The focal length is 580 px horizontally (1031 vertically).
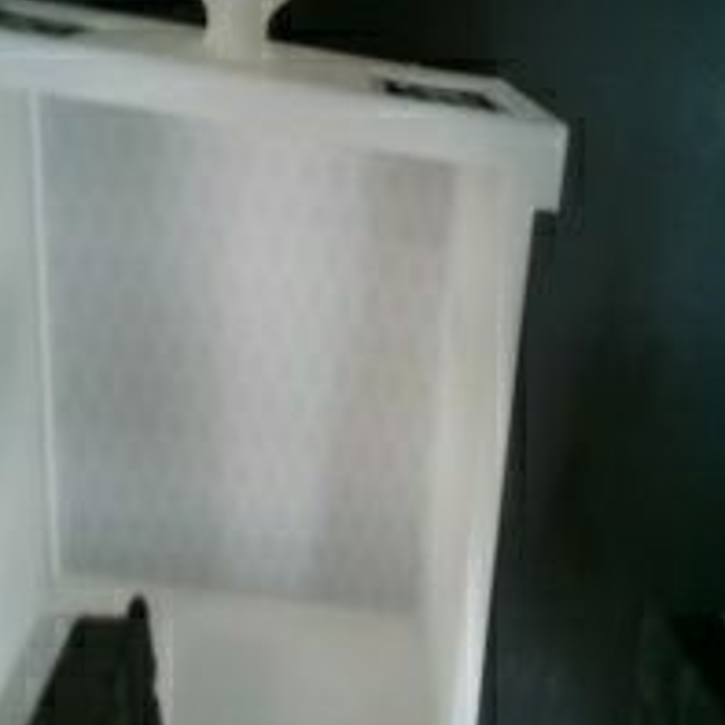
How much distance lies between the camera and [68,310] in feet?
0.455

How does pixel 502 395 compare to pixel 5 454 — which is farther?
pixel 5 454

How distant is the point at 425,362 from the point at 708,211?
0.071m

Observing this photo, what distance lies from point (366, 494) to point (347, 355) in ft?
0.073

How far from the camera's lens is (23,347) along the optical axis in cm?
13.3

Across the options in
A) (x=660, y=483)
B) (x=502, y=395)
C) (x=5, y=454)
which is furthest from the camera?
(x=660, y=483)

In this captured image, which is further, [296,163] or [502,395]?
[296,163]

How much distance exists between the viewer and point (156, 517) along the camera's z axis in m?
0.150

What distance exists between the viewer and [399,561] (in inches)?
6.10

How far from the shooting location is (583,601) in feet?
0.530

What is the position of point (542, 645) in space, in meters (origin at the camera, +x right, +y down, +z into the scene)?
(0.050, 0.044, 0.164)

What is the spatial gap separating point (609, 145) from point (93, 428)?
0.131 m

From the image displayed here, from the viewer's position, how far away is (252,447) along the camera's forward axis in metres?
0.148

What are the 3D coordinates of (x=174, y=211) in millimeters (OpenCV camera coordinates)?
(-44, -20, 135)

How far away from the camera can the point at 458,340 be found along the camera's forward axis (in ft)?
0.444

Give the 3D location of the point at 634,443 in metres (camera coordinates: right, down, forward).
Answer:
(0.071, 0.012, 0.152)

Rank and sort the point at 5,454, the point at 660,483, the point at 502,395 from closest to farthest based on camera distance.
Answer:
the point at 502,395 < the point at 5,454 < the point at 660,483

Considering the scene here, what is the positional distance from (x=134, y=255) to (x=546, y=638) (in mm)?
123

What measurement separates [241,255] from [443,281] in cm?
4.9

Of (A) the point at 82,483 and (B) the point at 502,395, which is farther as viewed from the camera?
(A) the point at 82,483

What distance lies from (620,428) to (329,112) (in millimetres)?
99

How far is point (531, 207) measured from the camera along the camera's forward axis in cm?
9.6

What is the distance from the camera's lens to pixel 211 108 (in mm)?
91
